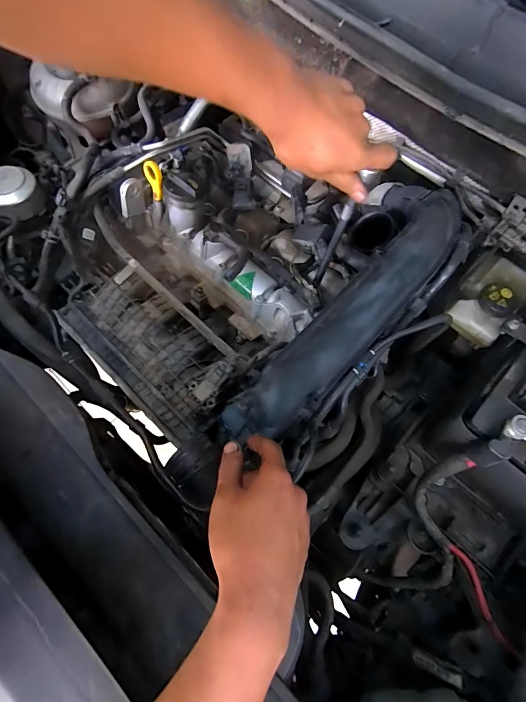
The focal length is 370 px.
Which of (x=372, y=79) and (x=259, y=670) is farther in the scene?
(x=372, y=79)

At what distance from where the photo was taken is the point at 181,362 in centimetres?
57.3

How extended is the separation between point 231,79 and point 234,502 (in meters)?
0.320

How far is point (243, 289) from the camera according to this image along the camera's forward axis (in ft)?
1.943

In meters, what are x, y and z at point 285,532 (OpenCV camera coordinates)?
(0.017, 0.136, 0.281)

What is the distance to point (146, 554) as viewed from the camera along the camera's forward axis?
39.7cm

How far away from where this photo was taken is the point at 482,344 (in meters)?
0.548

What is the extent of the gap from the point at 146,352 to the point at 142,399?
7.3cm

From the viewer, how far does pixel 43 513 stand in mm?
418

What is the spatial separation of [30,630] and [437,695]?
494 millimetres

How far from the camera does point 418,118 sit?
531 millimetres

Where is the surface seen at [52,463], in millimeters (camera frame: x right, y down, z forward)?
(-244, 130, 434)

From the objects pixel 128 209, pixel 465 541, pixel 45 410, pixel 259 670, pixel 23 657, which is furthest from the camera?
pixel 128 209

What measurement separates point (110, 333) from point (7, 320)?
0.137 metres

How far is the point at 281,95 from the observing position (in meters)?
0.306

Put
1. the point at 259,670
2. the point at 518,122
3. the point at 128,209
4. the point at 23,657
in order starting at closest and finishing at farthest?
the point at 259,670
the point at 23,657
the point at 518,122
the point at 128,209

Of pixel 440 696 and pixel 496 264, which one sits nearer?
pixel 440 696

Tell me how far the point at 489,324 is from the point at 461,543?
31.7 cm

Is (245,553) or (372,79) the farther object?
(372,79)

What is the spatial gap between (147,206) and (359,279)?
14.73 inches

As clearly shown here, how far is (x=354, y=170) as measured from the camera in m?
0.375

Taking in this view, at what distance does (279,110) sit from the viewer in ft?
1.031

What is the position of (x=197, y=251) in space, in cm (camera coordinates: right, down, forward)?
(-10.8, -16.5, 61.9)
